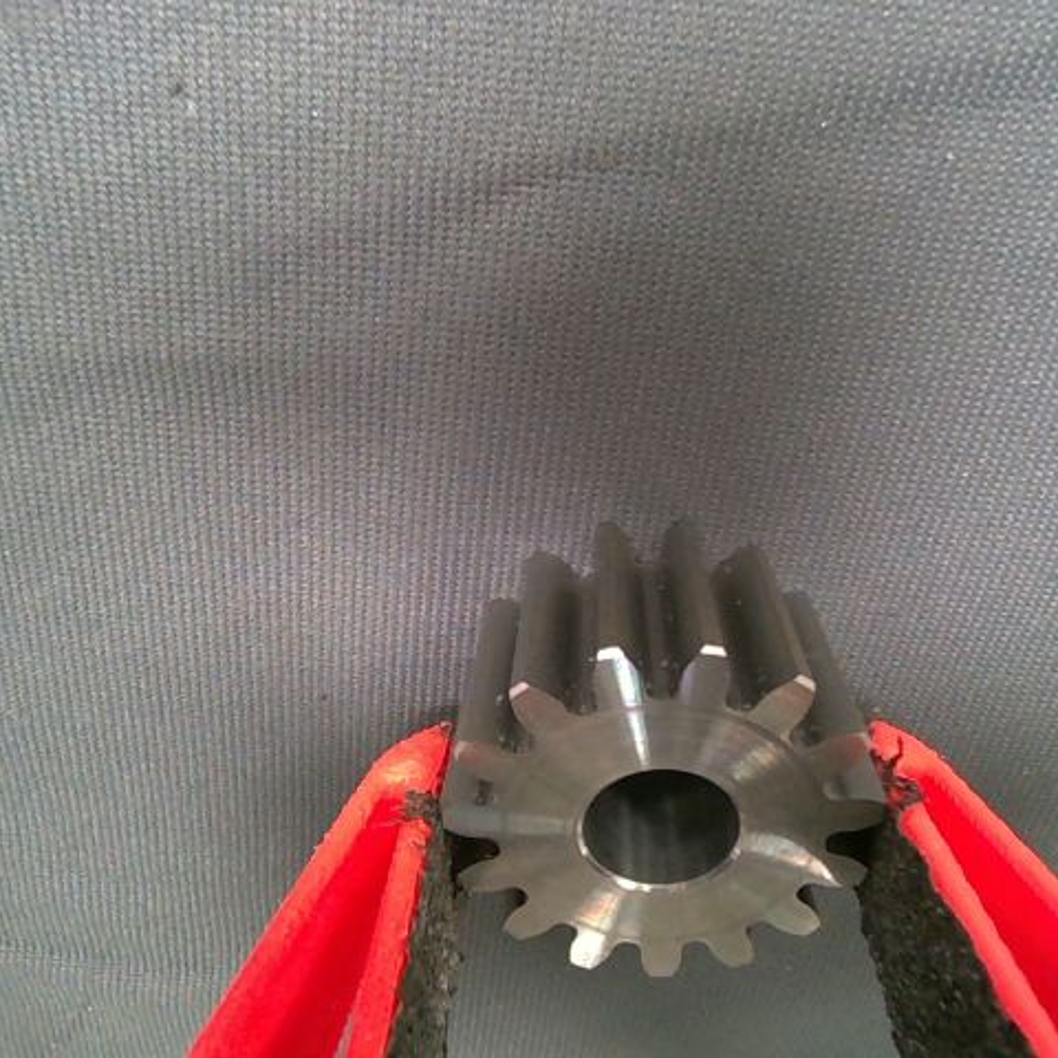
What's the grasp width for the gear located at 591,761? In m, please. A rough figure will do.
0.04 metres

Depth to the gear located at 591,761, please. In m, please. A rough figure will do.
0.08 metres

